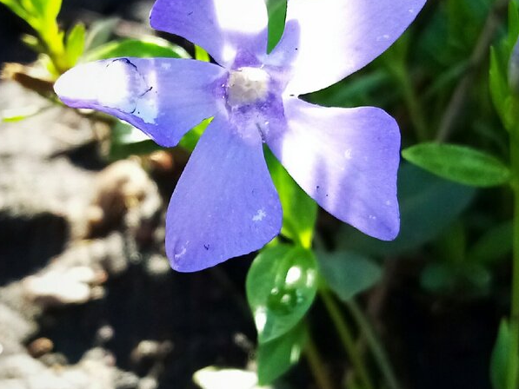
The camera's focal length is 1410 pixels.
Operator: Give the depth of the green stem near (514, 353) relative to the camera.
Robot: 13.4cm
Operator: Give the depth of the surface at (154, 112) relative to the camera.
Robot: 11.1cm
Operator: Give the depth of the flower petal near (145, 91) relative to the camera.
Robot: 11.1cm
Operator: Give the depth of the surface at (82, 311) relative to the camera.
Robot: 15.8cm
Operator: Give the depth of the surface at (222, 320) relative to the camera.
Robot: 15.8cm
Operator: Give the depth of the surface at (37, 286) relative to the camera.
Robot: 15.7cm
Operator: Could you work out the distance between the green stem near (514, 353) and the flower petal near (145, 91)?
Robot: 4.4cm
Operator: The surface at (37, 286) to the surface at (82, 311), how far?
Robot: 0.6cm
